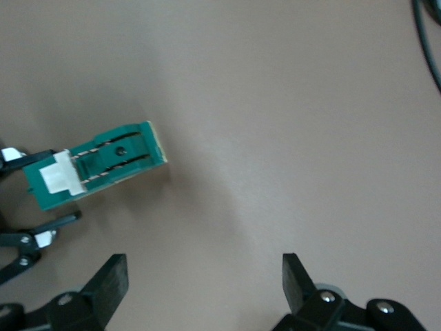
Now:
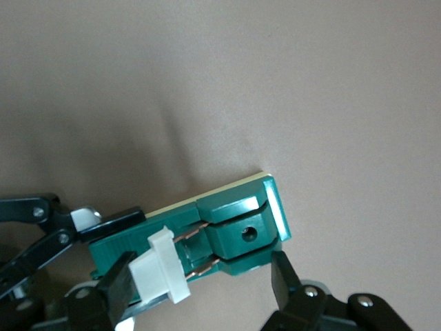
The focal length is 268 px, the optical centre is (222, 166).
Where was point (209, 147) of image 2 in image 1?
[111, 107]
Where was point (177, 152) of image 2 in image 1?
[89, 112]
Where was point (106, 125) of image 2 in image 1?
[39, 95]
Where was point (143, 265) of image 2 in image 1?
[50, 170]
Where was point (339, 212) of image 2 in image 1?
[212, 150]
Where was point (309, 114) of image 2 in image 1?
[182, 80]
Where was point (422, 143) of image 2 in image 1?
[272, 97]
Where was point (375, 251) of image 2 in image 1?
[244, 179]
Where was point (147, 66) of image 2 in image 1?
[65, 55]
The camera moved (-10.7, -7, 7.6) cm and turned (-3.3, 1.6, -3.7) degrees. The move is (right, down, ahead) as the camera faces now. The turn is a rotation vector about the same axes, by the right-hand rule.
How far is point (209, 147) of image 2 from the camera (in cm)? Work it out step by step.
In image 1: (111, 107)
Lens distortion: small
With the camera's turn undone = (111, 107) rotated by (3.3, -1.6, 3.7) degrees = (105, 82)
Shift in x = 105 - 209 = -104 px
Pixels from centre = 105 - 222 = -117 px
Depth = (focal length * move right - pixels from centre * move ahead) / shift = (268 * (-10.7) - (-117) * 7.6) / (-104) = (-2867.6 - (-889.2)) / (-104) = -1978.4 / (-104) = 19.0 cm
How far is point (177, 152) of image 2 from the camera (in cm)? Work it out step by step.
In image 1: (89, 112)
Lens distortion: small
With the camera's turn undone = (89, 112) rotated by (3.3, -1.6, 3.7) degrees = (82, 86)
Shift in x = 82 - 177 = -95 px
Pixels from centre = 82 - 222 = -140 px
Depth = (focal length * move right - pixels from centre * move ahead) / shift = (268 * (-10.7) - (-140) * 7.6) / (-95) = (-2867.6 - (-1064)) / (-95) = -1803.6 / (-95) = 19.0 cm
